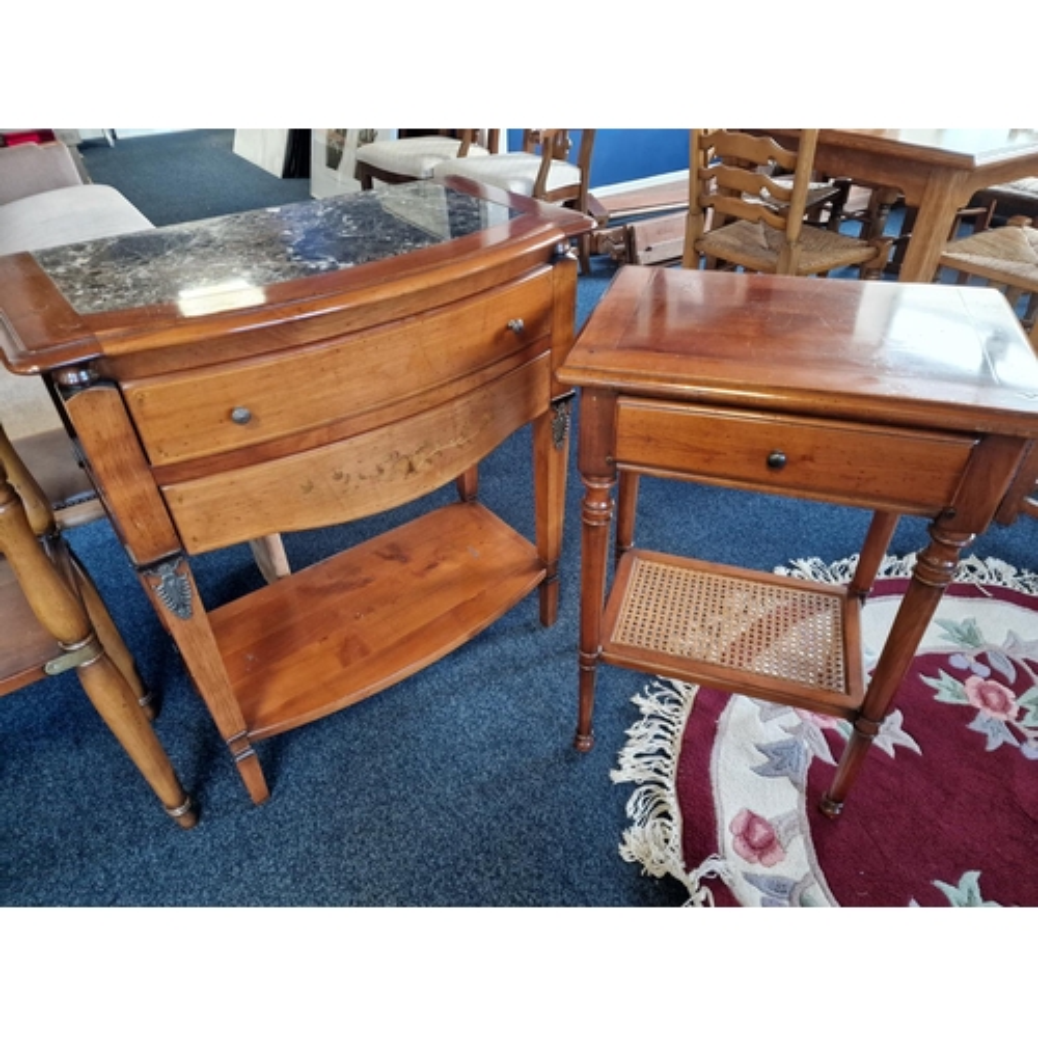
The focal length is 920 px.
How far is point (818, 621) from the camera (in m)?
1.393
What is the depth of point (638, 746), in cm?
146.3
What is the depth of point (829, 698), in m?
1.250
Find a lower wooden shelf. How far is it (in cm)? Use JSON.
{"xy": [372, 615], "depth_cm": 150.9}
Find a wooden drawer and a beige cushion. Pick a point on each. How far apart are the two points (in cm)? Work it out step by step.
Wooden drawer: at (339, 374), depth ~ 109.0 cm
Beige cushion: at (509, 171), depth ~ 272.5 cm
Offset across the image ~ 87.6 cm
Depth offset = 272.5 - 109.0 = 163.5 cm
Total distance = sqrt(offset across the image**2 + depth offset**2) = sqrt(87.6**2 + 163.5**2) = 185.5 cm
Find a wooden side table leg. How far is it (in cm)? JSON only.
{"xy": [897, 654], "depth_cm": 116.5}
